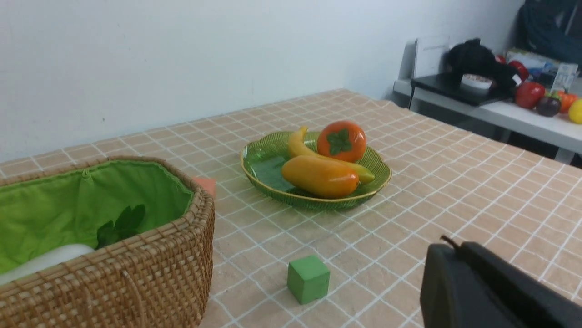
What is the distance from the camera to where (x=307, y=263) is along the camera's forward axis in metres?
0.477

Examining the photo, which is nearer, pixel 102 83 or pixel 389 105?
pixel 102 83

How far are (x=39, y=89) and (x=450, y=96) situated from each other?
113.9cm

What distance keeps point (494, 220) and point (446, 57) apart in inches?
41.97

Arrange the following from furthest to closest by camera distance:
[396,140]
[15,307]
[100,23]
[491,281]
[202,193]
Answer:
1. [396,140]
2. [100,23]
3. [202,193]
4. [15,307]
5. [491,281]

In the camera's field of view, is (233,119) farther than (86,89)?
Yes

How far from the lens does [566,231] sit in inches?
26.42

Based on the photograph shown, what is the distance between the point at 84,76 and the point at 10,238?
0.404 meters

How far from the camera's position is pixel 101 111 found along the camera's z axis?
2.530 ft

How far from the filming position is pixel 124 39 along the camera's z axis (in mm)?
746

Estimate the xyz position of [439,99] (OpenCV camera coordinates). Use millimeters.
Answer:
(484, -233, 1373)

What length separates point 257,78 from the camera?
1021 mm

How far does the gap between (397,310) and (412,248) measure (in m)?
0.131

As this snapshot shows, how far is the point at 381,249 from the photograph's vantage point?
22.75 inches

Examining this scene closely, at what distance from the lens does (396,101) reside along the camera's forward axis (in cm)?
151.7

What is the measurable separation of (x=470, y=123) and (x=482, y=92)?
0.355 ft

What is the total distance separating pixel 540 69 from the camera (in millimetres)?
1678

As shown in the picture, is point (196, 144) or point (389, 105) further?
point (389, 105)

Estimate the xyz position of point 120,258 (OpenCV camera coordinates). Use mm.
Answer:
(-135, 70, 321)

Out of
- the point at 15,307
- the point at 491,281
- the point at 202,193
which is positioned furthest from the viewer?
the point at 202,193

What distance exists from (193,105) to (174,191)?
520 mm

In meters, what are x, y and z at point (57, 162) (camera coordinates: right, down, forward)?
(-0.400, -0.011, 0.700)

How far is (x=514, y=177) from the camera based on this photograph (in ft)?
2.769
